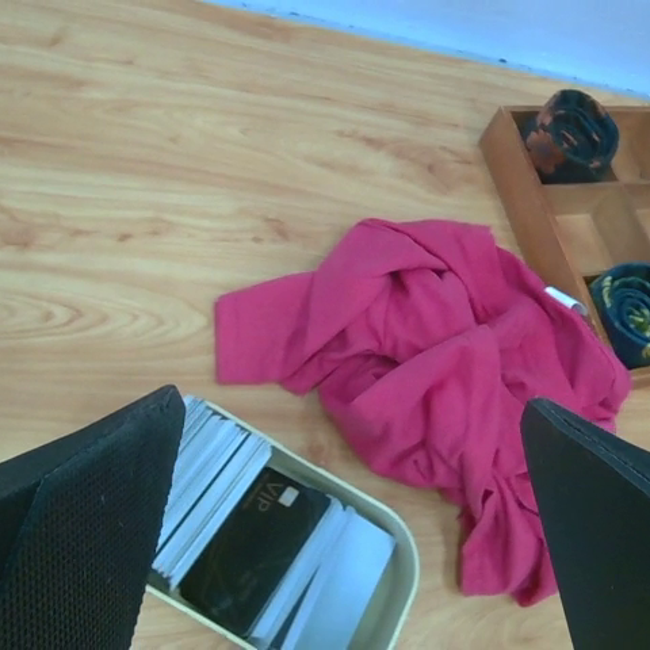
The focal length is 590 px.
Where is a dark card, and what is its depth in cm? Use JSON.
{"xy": [245, 558], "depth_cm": 33.1}
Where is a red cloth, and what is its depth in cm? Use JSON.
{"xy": [421, 328], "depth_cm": 39.4}
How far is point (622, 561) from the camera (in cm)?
9.4
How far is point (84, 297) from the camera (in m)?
0.397
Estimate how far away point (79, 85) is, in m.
0.467
